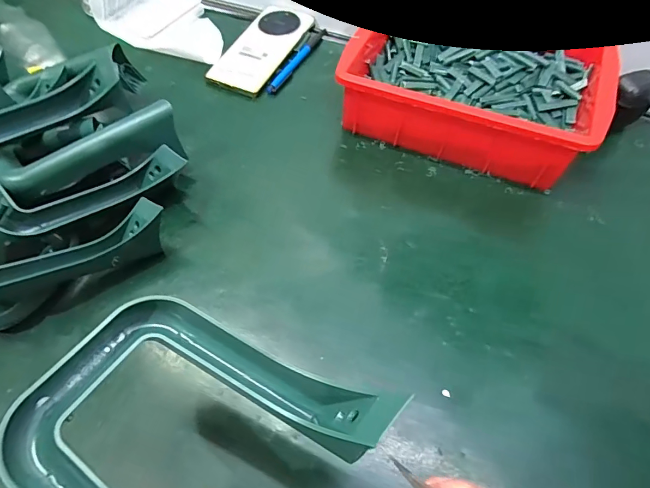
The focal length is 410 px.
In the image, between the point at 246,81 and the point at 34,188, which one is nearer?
the point at 34,188

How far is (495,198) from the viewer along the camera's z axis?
41.9 centimetres

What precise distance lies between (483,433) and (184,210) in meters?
0.321

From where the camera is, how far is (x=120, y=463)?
28.0cm

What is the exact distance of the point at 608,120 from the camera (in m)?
0.376

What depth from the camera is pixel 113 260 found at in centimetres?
33.1

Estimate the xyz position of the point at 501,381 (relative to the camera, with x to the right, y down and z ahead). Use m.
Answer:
(0.134, 0.105, 0.327)

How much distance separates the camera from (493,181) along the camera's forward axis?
432 millimetres

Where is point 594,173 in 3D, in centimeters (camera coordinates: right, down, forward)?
(27.2, -7.1, 44.3)

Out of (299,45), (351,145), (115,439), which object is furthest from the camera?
(299,45)

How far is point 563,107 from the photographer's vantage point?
43.6cm

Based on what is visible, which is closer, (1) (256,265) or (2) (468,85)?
(1) (256,265)

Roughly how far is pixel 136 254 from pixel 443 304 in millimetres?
264

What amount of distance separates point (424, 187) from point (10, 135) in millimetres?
386

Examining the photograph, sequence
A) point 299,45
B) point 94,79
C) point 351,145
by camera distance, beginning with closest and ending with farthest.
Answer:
point 94,79
point 351,145
point 299,45

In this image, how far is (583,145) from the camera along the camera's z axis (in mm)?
368

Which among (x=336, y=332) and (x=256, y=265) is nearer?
(x=336, y=332)

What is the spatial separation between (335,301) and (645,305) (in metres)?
0.260

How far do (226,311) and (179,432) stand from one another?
0.097m

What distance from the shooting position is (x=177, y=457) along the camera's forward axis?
28.4cm

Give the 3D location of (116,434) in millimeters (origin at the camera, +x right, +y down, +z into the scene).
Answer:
(-152, 138, 289)

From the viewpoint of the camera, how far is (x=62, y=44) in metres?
0.564

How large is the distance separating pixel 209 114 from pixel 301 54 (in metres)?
0.145
